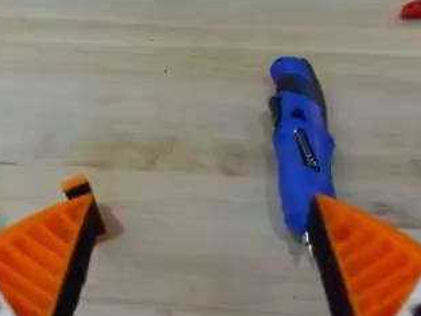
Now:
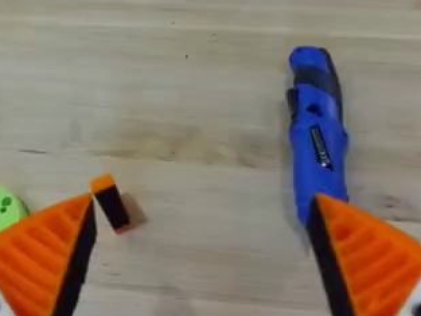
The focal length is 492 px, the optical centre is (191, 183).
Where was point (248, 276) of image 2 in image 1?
[233, 287]
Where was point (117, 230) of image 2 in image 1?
hidden
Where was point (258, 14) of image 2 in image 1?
[238, 32]
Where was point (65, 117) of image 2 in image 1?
[38, 129]
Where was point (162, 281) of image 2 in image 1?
[139, 295]
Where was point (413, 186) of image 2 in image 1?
[404, 192]
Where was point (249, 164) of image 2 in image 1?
[232, 173]
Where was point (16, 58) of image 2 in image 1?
out of view
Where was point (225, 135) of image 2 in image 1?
[206, 144]
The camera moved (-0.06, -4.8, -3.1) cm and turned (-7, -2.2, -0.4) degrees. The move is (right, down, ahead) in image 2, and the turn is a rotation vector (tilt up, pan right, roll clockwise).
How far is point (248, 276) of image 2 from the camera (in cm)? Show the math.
In image 1: (233, 287)
Lens distortion: small
Without the rotation = (233, 287) rotated by (7, 2.2, 0.4) degrees = (251, 226)
Disparity in y = 226 − 276 = -50 px
Pixels from centre = 226 − 183 = 43 px
Depth = (focal length × move down − pixels from centre × move ahead) / disparity = (492 × (-4.8) − 43 × (-3.1)) / (-50) = (-2361.6 − (-133.3)) / (-50) = -2228.3 / (-50) = 44.6 cm
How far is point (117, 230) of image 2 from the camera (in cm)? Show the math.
In image 1: hidden, so can't triangulate
Estimated depth ≈ 47.5 cm
